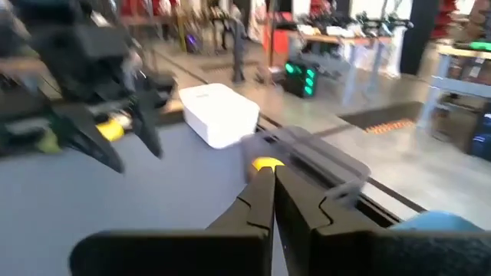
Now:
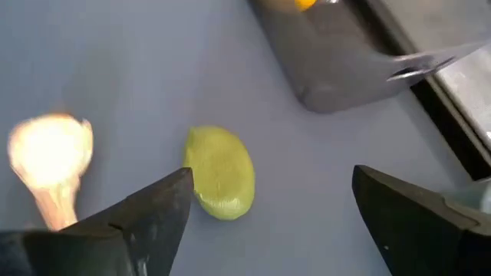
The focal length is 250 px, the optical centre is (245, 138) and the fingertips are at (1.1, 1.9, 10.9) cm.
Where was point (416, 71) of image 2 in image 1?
[348, 194]
